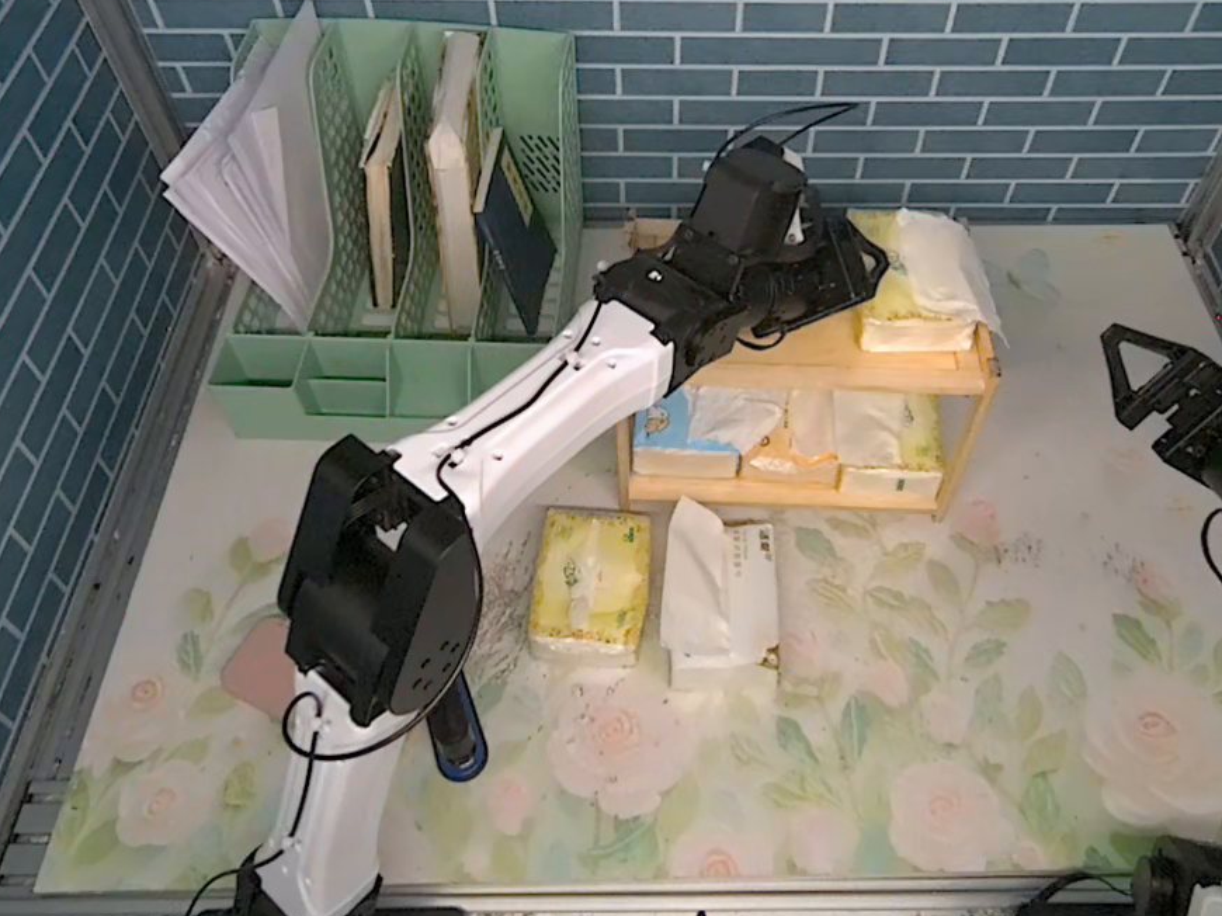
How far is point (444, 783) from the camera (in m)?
0.84
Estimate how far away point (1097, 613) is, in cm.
93.9
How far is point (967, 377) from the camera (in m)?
0.83
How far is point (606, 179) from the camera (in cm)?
121.1
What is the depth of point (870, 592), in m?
0.94
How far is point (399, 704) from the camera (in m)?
0.53
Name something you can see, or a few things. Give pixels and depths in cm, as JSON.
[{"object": "white paper stack", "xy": [254, 190], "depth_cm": 92.9}, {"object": "thin beige book", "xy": [382, 145], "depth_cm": 101.3}, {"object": "orange beige tissue pack", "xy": [777, 455], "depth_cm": 96.0}, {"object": "dark blue book", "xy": [511, 222], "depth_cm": 110.7}]
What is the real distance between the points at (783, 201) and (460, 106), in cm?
40.6
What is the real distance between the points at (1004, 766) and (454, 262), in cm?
67.4
